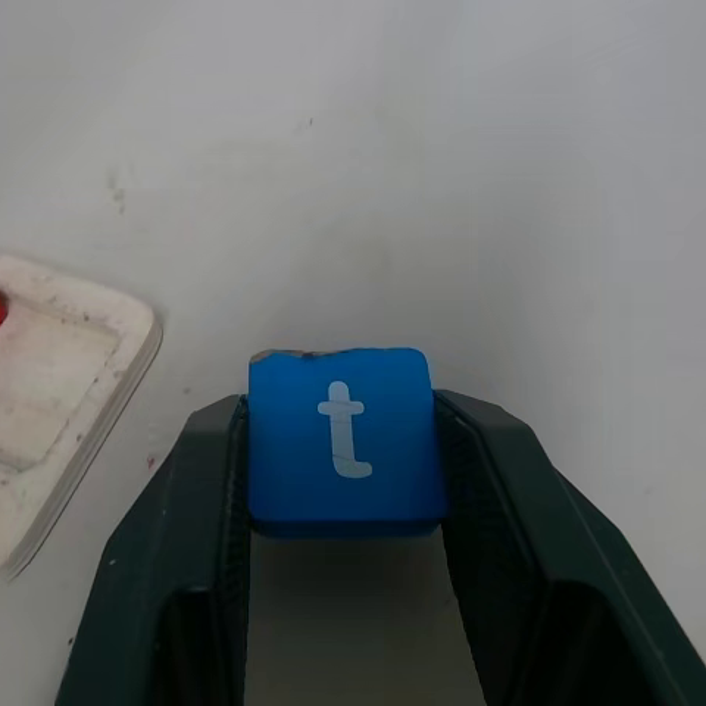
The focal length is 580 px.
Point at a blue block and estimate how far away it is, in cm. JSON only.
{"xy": [343, 459], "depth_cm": 8.8}
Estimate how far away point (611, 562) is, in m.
0.06
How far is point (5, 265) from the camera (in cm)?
13.2
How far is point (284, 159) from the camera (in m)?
0.15
